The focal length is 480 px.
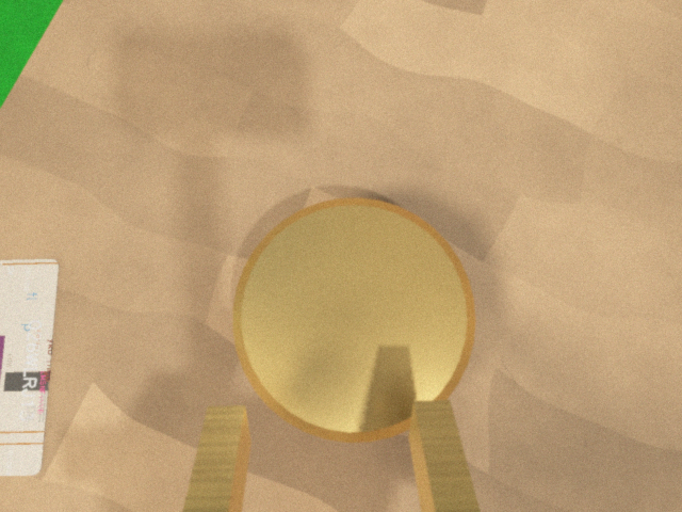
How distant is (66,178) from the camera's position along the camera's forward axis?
21.0cm

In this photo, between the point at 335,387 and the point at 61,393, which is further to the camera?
the point at 61,393

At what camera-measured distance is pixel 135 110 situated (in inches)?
8.48

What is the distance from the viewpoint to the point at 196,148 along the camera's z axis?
0.21 m

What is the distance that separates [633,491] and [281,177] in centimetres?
18.8

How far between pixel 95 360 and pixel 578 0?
0.876 feet

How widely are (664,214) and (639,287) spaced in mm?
34

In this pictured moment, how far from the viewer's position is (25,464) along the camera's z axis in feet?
0.62

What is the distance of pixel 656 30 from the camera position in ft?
0.72

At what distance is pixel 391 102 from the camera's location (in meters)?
0.21

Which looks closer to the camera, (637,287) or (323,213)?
(323,213)

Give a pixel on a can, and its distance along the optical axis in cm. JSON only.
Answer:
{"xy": [353, 319], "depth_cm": 16.2}

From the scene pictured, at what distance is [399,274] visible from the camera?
0.17 metres

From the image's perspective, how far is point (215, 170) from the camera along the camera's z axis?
0.21 metres

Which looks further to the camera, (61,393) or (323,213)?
(61,393)

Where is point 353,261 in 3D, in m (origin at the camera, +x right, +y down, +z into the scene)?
(0.004, 0.002, 0.166)

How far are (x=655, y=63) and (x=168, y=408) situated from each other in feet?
0.85

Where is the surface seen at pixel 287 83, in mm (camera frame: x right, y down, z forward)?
(-24, -78, 217)
